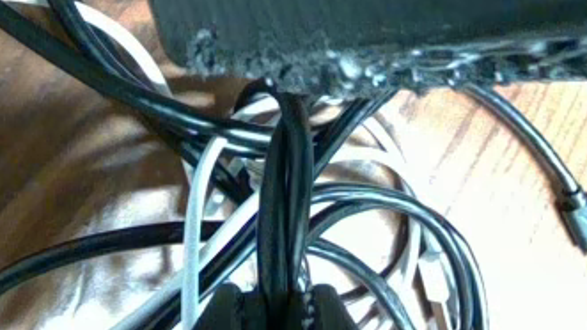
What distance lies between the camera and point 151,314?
0.13 m

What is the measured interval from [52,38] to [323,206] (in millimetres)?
79

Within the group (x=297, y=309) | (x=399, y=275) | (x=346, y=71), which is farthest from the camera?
(x=399, y=275)

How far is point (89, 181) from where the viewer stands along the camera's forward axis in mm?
131

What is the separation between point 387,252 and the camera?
0.17 metres

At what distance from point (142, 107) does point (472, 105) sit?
0.11m

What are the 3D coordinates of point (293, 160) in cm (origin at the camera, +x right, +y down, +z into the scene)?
(0.0, -0.1, 10.0)

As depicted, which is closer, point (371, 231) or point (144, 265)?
point (144, 265)

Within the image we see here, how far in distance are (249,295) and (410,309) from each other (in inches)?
3.86

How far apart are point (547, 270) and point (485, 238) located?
0.03 m

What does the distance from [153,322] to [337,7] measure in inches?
3.86

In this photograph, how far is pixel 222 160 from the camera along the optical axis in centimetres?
13.8

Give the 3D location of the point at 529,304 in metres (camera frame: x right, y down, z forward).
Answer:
(0.081, 0.048, 0.205)

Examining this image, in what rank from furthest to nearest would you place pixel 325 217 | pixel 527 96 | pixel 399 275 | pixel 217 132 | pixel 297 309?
pixel 527 96 → pixel 399 275 → pixel 325 217 → pixel 217 132 → pixel 297 309

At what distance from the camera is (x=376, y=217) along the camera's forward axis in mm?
170

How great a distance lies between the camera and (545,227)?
206mm

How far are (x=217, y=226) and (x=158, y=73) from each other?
0.04 meters

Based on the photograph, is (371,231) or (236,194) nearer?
(236,194)

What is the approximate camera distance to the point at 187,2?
0.215ft

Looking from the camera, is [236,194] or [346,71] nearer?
[346,71]

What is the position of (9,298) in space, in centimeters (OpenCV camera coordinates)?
(-6.1, 2.9, 12.5)

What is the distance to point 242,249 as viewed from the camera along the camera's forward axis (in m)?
0.13

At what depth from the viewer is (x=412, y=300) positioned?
17.8 cm
